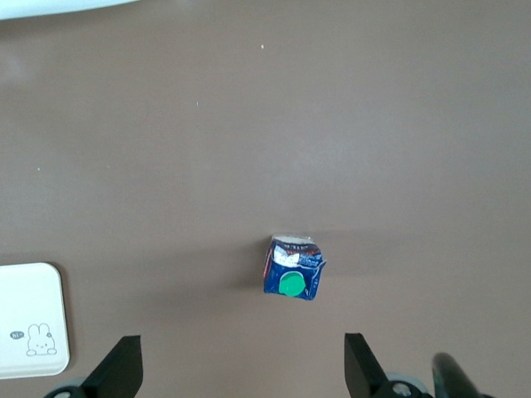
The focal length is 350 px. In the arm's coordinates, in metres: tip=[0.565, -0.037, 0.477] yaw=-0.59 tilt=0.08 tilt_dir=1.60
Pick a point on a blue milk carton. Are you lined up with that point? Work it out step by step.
Blue milk carton: pixel (294, 266)
Spot straight below the gripper: (270, 234)
Error right in the image ~ 0.036 m
Error up in the image ~ -0.021 m
Image right, in the arm's axes = (cos(yaw), sin(yaw)) = (cos(-0.59), sin(-0.59)) = (0.831, -0.556)
Image up, in the arm's axes = (-sin(yaw), cos(yaw)) = (0.556, 0.831)
Move = error right * image right + error up * image up = 0.036 * (0.831, -0.556) + (-0.021) * (0.556, 0.831) = (0.018, -0.037) m
Goal = tip + move = (0.565, -0.037) + (0.018, -0.037) = (0.583, -0.074) m
Distance to move = sqrt(0.018**2 + (-0.037)**2) = 0.041 m
Lined up (within 0.02 m)? 0.041 >= 0.02, so no
